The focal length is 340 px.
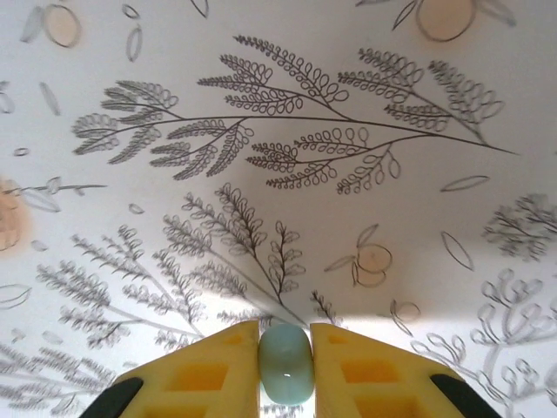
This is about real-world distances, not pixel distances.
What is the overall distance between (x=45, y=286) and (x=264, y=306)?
74 mm

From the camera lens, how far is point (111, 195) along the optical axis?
9.7 centimetres

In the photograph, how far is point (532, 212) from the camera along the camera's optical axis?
84 millimetres

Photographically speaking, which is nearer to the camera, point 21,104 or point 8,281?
point 21,104

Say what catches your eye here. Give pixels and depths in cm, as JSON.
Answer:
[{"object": "small turquoise plastic earbud", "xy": [286, 367], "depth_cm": 8.2}]

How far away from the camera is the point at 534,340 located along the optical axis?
0.316 feet

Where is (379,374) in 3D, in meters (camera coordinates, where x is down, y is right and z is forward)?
(0.035, 0.021, 0.072)

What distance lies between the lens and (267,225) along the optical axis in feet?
0.310

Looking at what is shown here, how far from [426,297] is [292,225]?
43 millimetres

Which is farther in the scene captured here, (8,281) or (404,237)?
(8,281)

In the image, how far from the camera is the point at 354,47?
0.077 meters

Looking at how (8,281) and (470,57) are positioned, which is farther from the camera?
(8,281)

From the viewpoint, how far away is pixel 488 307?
0.095m

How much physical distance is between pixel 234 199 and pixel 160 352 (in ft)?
0.208

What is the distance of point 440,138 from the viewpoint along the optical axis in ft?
0.265

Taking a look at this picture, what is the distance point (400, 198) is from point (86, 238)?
9.3 centimetres

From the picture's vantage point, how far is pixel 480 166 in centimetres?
8.2

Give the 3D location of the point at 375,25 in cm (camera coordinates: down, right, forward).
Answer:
(-4.0, 2.1, 7.5)
